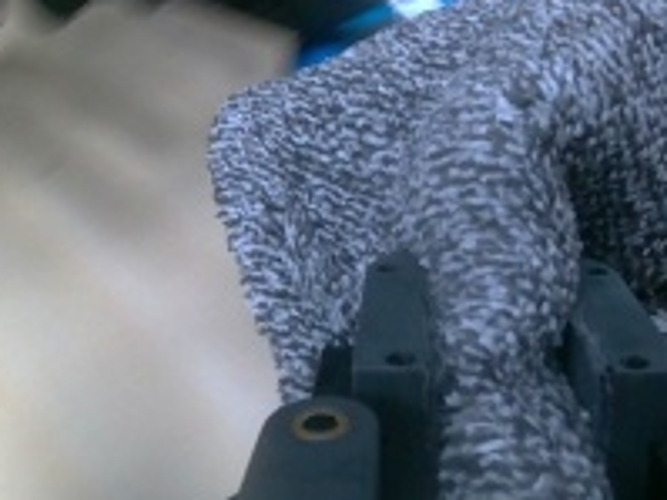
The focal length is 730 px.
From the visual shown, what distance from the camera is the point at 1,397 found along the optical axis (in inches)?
7.31

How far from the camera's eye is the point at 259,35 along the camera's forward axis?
233 millimetres

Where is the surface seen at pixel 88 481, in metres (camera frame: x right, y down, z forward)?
(-0.053, 0.051, 0.167)

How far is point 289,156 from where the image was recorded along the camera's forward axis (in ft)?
0.345

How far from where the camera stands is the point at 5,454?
17.7 centimetres

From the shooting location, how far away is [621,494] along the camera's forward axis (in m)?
0.069

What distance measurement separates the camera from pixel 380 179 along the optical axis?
0.101m

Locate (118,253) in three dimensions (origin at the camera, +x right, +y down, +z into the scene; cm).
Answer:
(-5.6, 0.1, 20.0)

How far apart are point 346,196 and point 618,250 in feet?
0.125

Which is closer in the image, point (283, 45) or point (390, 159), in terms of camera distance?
point (390, 159)

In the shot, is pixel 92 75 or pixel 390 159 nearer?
pixel 390 159

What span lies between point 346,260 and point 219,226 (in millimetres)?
102

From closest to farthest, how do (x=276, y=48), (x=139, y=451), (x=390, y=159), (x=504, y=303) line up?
(x=504, y=303), (x=390, y=159), (x=139, y=451), (x=276, y=48)

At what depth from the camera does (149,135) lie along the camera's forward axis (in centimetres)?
22.2

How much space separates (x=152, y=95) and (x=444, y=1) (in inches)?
3.83

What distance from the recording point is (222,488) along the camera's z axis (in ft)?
0.514

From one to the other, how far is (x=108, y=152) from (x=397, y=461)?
6.93 inches

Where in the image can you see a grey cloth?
(551, 203)
